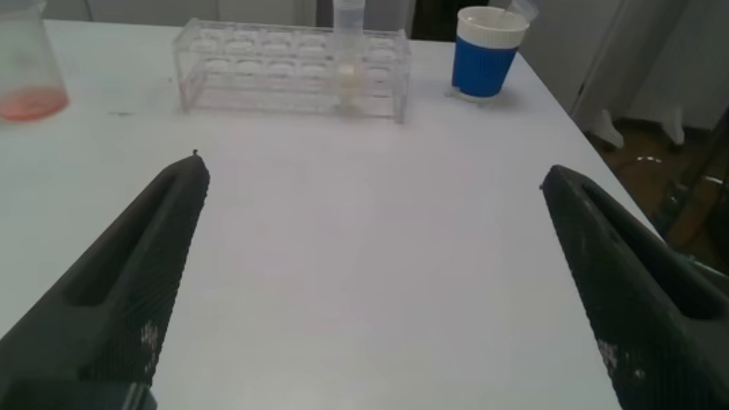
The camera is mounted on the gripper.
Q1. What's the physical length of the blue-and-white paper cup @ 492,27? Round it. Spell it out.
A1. four inches

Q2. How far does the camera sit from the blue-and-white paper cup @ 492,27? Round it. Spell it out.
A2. twenty inches

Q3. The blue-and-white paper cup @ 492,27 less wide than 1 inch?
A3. nope

